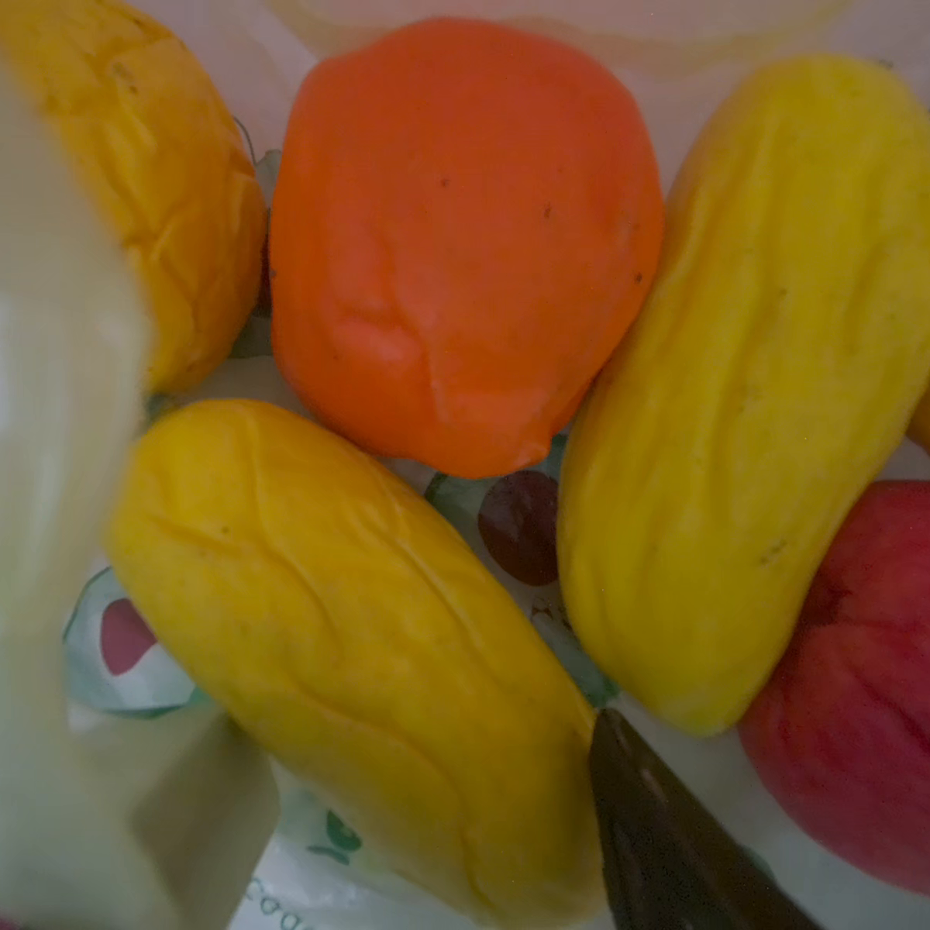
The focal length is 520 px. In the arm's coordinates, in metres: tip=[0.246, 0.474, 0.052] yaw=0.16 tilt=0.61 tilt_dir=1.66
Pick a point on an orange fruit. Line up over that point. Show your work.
Orange fruit: pixel (462, 242)
Where the gripper would land: (409, 740)
Error right in the picture ~ 0.007 m
Error up in the picture ~ 0.077 m
Picture right, in the arm's axes = (cos(yaw), sin(yaw)) = (cos(0.16), sin(0.16)) = (0.987, 0.159)
Picture up, in the arm's axes = (-sin(yaw), cos(yaw)) = (-0.159, 0.987)
Move = error right * picture right + error up * picture up = 0.007 * (0.987, 0.159) + 0.077 * (-0.159, 0.987) = (-0.005, 0.077) m
Goal = tip + move = (0.246, 0.474) + (-0.005, 0.077) = (0.241, 0.551) m
Length of the move = sqrt((-0.005)**2 + 0.077**2) = 0.077 m
Already lined up (within 0.02 m)? 0.077 >= 0.02, so no
